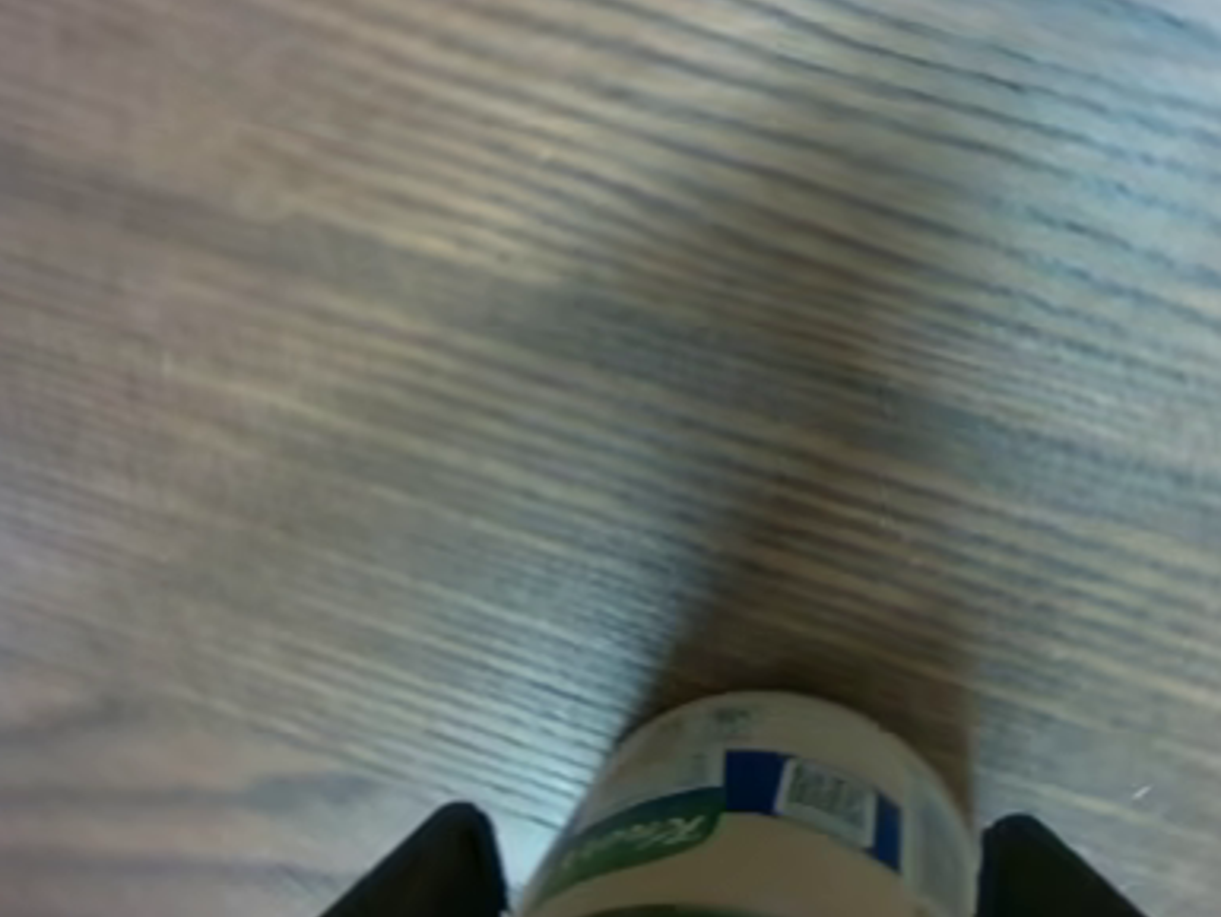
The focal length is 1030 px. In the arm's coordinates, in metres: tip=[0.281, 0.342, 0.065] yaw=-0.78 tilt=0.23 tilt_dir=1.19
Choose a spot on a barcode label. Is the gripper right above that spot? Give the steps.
Barcode label: at (822, 798)
Going straight down, the gripper lands at: (811, 608)
Error right in the image ≈ 0.004 m
Error up in the image ≈ -0.011 m
Image right, in the arm's axes = (cos(yaw), sin(yaw)) = (cos(-0.78), sin(-0.78)) = (0.711, -0.703)
Image up, in the arm's axes = (-sin(yaw), cos(yaw)) = (0.703, 0.711)
Move = error right × image right + error up × image up = 0.004 × (0.711, -0.703) + (-0.011) × (0.703, 0.711) = (-0.005, -0.011) m
Goal = tip + move = (0.281, 0.342) + (-0.005, -0.011) = (0.276, 0.331) m
Distance to move = √((-0.005)² + (-0.011)²) = 0.012 m
Lined up (within 0.02 m)? 0.012 < 0.02, so yes
